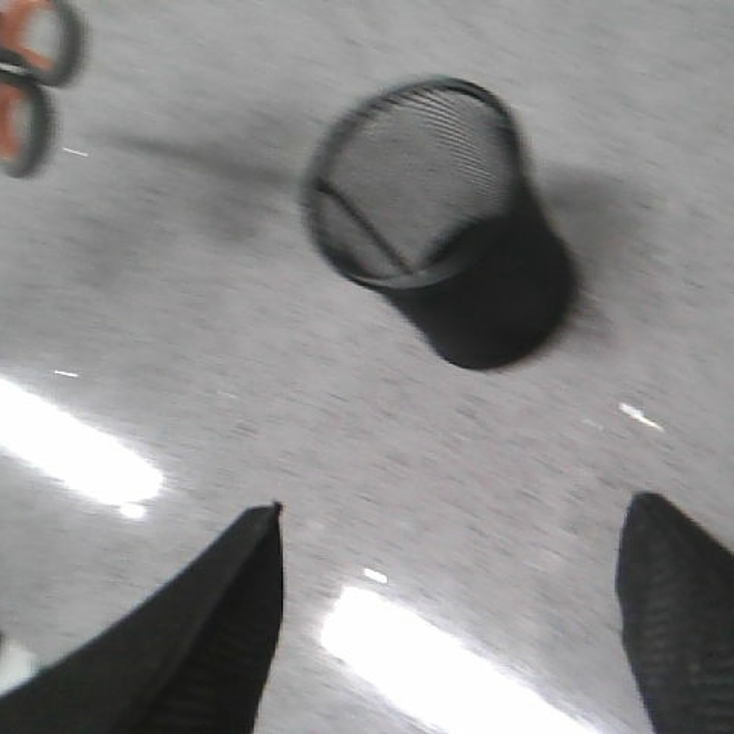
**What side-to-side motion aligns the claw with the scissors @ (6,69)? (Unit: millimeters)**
Best guess: 195 millimeters to the left.

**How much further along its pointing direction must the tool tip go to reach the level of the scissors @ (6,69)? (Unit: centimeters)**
Around 26.0 centimeters forward.

